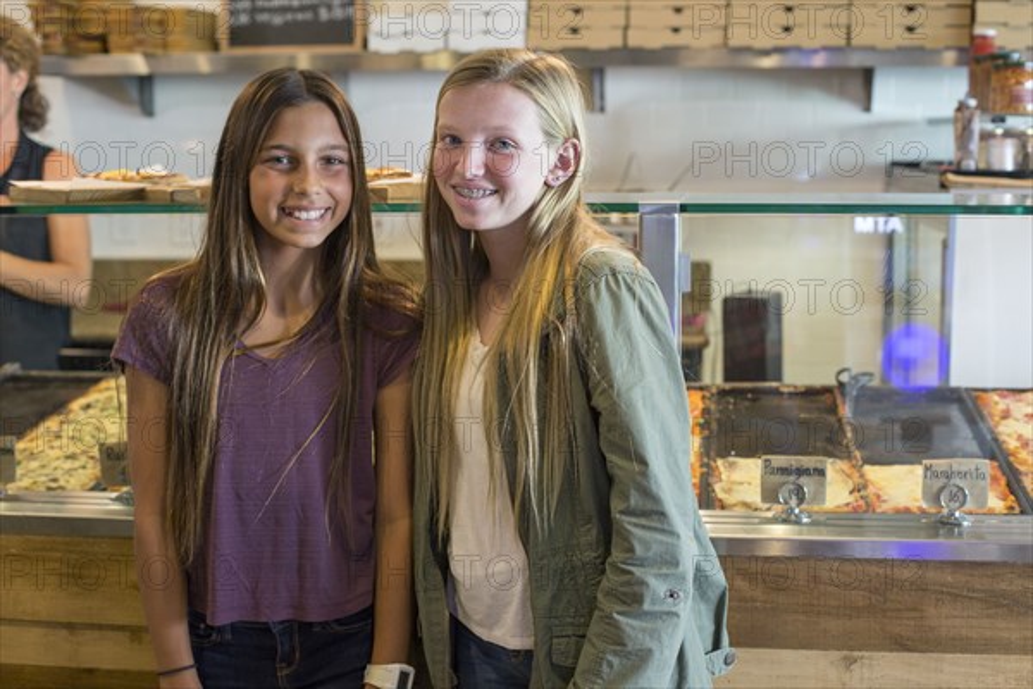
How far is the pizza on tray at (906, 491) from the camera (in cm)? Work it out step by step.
Edges: (867, 487), (1009, 487)
Actual span ~ 22.9 cm
Span in the image = 1009 - 867 = 142 px
Focal length ~ 1310 px
Distance from the camera = focal length * actual span / span in the image = 1310 * 22.9 / 142 = 211.3 cm
